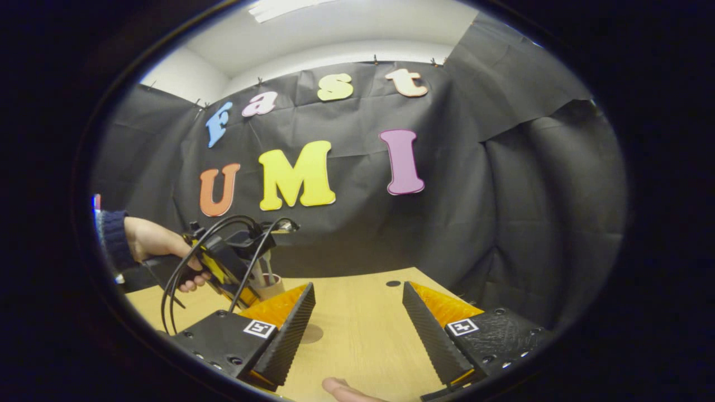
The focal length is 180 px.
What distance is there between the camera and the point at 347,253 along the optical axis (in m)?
0.730

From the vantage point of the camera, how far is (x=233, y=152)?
0.780m

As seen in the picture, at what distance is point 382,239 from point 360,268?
175 mm

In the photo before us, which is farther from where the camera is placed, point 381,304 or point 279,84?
point 279,84

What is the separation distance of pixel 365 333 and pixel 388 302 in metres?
0.163

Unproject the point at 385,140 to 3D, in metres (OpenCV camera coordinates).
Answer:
(0.108, -0.322, 0.719)

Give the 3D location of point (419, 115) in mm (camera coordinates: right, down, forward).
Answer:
(279, -482, 703)

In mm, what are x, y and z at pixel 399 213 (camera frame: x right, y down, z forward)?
(160, 32, 721)

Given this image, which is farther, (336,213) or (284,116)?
(284,116)

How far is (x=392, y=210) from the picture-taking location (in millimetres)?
720

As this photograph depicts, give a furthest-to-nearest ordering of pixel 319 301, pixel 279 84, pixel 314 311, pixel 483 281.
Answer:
1. pixel 279 84
2. pixel 483 281
3. pixel 319 301
4. pixel 314 311

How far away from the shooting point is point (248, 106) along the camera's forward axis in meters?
0.823

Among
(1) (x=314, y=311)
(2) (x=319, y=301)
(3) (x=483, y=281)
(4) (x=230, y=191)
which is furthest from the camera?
(4) (x=230, y=191)

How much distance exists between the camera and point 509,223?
21.46 inches

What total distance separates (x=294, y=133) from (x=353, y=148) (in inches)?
12.89

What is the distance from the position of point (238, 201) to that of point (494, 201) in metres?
1.210

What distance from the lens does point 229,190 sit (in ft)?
2.443

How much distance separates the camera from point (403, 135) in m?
0.712

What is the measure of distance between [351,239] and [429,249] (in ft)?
1.138

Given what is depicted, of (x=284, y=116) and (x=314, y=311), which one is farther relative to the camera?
(x=284, y=116)

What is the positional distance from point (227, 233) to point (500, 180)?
50.98 inches

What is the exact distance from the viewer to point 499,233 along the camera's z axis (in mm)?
610

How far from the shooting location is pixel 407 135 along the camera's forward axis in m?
0.710
